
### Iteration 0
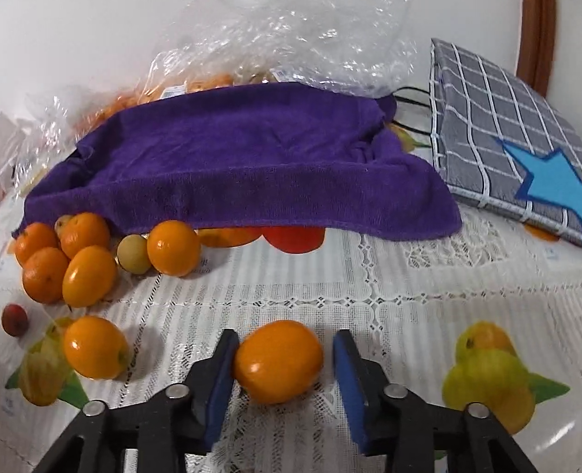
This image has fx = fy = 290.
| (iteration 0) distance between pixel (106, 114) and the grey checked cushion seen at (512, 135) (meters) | 0.57 |

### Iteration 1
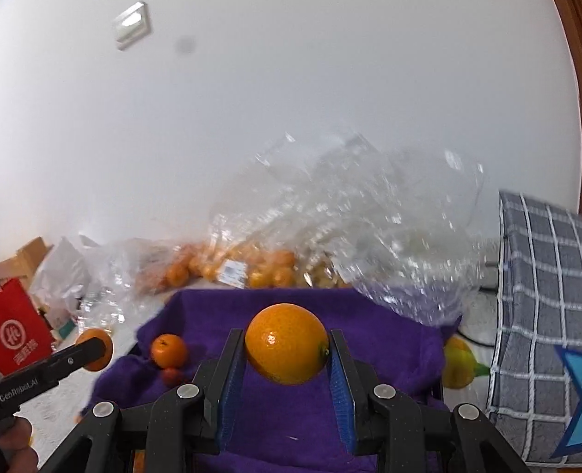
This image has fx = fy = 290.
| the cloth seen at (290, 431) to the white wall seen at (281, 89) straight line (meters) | 0.44 |
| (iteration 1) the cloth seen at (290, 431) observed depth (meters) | 0.19 |

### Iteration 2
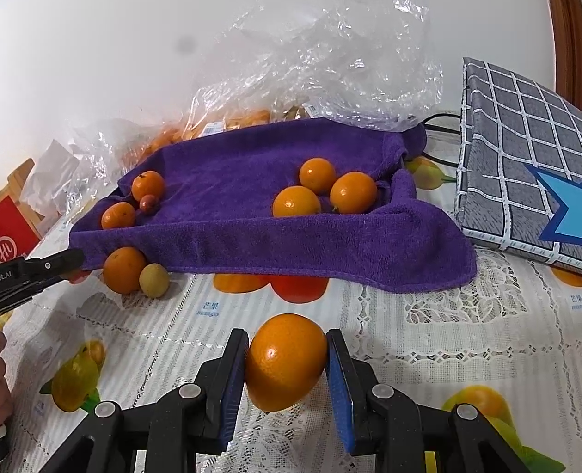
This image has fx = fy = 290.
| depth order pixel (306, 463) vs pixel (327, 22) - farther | pixel (327, 22) |
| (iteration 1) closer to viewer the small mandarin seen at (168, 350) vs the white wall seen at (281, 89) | small mandarin |
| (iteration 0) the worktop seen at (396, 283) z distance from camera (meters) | 0.14 |
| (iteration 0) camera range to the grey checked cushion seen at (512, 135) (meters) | 0.23 |
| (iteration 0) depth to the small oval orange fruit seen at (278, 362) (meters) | 0.09 |
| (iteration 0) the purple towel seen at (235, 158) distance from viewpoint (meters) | 0.24 |
